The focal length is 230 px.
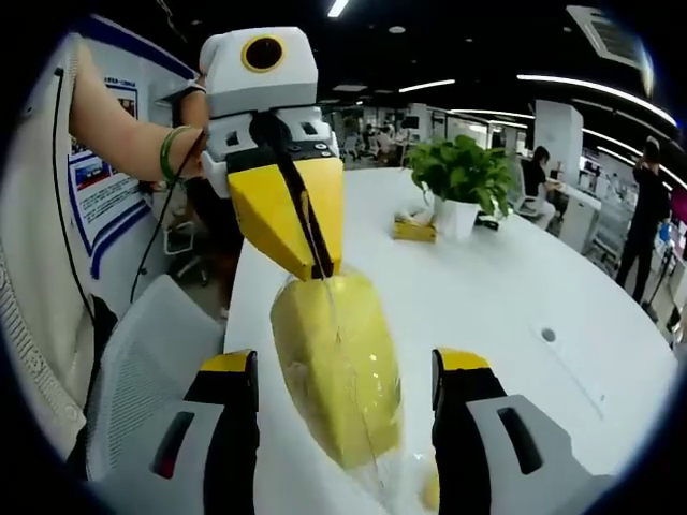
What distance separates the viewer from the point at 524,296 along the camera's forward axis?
0.410m

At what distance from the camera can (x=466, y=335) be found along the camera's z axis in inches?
13.72

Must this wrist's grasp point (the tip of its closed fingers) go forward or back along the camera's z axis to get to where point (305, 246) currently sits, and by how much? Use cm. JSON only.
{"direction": "back", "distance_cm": 5.9}

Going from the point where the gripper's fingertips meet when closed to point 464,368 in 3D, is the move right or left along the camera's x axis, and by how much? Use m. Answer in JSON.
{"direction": "right", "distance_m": 0.040}

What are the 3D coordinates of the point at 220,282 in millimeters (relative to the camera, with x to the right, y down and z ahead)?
(-1098, 254, 1770)

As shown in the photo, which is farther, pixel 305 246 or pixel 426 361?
pixel 426 361

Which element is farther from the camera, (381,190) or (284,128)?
(381,190)

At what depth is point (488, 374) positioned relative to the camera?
0.070 m

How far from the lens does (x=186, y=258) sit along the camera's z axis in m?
1.877

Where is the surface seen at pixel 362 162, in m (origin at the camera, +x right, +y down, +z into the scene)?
(0.393, -2.137, 4.995)

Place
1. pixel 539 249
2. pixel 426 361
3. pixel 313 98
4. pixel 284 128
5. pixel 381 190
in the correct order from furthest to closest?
1. pixel 381 190
2. pixel 539 249
3. pixel 426 361
4. pixel 313 98
5. pixel 284 128

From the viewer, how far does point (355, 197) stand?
1057mm

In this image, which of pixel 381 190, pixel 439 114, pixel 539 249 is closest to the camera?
pixel 539 249

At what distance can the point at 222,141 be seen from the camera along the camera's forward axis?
0.101 meters

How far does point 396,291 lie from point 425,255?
17.3 cm

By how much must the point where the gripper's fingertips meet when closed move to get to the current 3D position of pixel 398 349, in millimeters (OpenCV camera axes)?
(76, 102, 215)

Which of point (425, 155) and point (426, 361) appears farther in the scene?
point (425, 155)

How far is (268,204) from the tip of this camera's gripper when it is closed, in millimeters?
97

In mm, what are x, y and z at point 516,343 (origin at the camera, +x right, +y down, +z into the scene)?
(318, 167, 307)

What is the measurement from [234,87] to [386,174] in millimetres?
1589

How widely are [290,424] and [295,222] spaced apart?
0.293m

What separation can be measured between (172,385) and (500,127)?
662.9 centimetres

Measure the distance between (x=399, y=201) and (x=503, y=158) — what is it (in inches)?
21.41

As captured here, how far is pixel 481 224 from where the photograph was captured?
0.749 meters

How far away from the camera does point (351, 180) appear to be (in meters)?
1.386

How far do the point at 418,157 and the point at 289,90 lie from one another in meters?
0.607

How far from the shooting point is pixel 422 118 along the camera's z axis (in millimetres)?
4901
